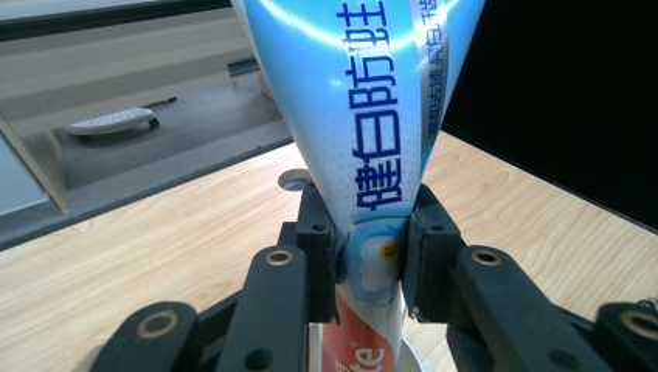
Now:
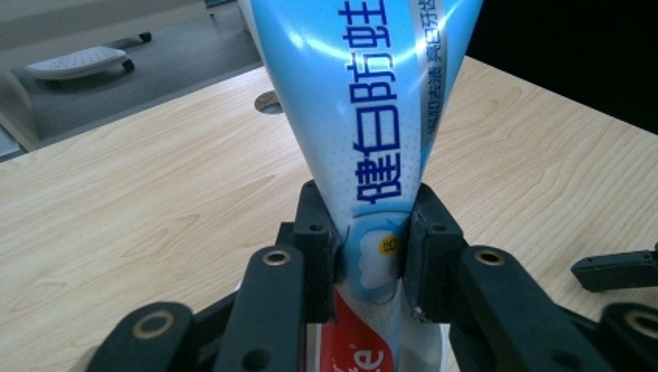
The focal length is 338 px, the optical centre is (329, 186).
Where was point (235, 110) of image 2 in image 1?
[261, 186]
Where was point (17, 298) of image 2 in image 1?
[80, 352]
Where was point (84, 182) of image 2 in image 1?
[134, 248]
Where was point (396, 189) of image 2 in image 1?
moved
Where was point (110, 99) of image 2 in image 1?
[135, 154]
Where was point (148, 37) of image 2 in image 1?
[174, 99]
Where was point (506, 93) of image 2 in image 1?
[495, 177]
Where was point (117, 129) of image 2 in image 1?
[160, 200]
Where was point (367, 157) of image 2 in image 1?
moved
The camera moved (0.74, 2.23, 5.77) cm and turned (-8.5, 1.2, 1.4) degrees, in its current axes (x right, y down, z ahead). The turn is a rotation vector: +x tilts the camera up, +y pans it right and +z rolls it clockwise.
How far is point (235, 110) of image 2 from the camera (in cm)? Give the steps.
Same point in image 1: (261, 186)
Lens distortion: small
Corrected for the turn = (261, 186) rotated by (8.5, -1.2, -1.4) degrees = (252, 137)
Disparity in y = 137 − 110 = 27 px
Pixels from centre = 137 − 186 = -49 px
Depth = (focal length × move down − pixels from centre × move ahead) / disparity = (338 × 2.23 − (-49) × 5.77) / 27 = (753.74 − (-282.73)) / 27 = 1036.47 / 27 = 38.4 cm
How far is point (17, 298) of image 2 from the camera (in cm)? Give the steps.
Same point in image 1: (80, 352)
Lens distortion: small
Corrected for the turn = (80, 352) rotated by (8.5, -1.2, -1.4) degrees = (88, 301)
Disparity in x = 88 − 17 = 71 px
Pixels from centre = 88 − 329 = -241 px
Depth = (focal length × move right − pixels from centre × move ahead) / disparity = (338 × 0.74 − (-241) × 5.77) / 71 = (250.12 − (-1390.57)) / 71 = 1640.69 / 71 = 23.1 cm
